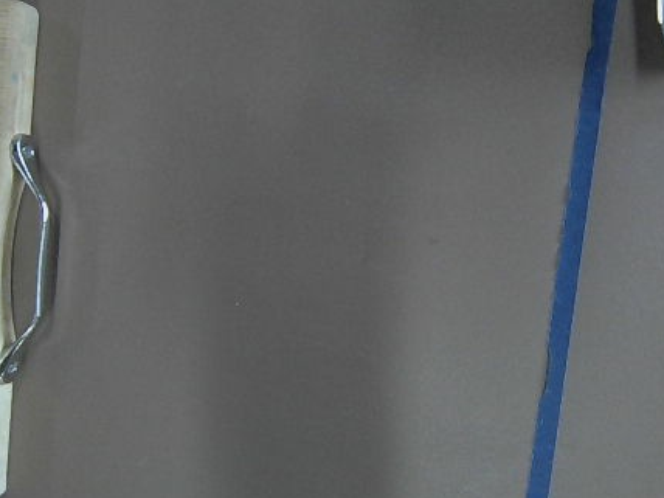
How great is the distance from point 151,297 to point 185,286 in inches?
0.71

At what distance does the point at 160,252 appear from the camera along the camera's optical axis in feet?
1.154

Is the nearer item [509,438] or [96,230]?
[509,438]

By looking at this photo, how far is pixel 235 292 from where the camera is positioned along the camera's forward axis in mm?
347

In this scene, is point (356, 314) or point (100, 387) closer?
point (356, 314)

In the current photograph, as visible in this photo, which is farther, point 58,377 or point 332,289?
point 58,377

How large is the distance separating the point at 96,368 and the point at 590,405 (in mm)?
237

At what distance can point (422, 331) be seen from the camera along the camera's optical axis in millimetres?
334

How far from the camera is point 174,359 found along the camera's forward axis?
0.355 meters

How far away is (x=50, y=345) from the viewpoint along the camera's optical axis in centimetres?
36.5

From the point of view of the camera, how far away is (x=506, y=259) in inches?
12.77

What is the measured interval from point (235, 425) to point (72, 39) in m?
0.200

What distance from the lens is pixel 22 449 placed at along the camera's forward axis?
0.372 meters

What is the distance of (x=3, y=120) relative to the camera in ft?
1.125

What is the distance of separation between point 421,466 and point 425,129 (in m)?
0.158

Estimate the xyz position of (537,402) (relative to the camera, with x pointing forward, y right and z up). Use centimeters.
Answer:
(32.8, 9.5, -7.1)

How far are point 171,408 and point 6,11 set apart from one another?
0.201m

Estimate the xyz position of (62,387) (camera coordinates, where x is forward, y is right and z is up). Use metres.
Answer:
(0.366, -0.132, -0.068)

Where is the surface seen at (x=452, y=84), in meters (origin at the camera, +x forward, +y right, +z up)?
(0.322, 0.055, 0.075)

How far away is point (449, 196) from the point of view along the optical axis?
0.326 m

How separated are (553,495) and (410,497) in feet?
0.220
